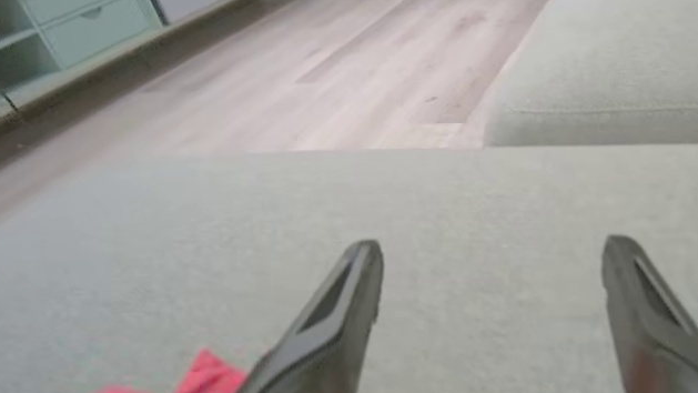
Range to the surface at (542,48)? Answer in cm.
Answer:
Roughly 62.0 cm
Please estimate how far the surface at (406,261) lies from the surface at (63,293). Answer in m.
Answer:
Roughly 0.247 m
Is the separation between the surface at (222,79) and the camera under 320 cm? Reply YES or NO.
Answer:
YES
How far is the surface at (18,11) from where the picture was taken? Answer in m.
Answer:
Roughly 2.084 m
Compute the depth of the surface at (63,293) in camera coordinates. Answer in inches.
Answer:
Roughly 16.5 in
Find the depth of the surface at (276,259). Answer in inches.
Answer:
Roughly 14.2 in
